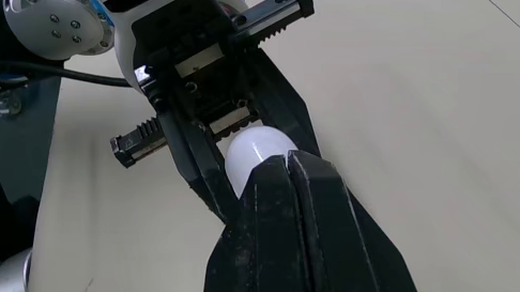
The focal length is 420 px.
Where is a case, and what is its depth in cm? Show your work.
Position in the image: (258, 150)
Edge pixels: (227, 175), (280, 130)
Size in pixels = √((280 − 227)² + (175 − 130)²) = 70 px
Real size ≈ 1.9 cm
Distance from the camera = focal length × real size ÷ size in pixels = 420 × 1.9 ÷ 70 = 11.4 cm
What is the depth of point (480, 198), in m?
0.243
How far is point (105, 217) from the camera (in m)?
0.285
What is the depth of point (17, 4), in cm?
24.3
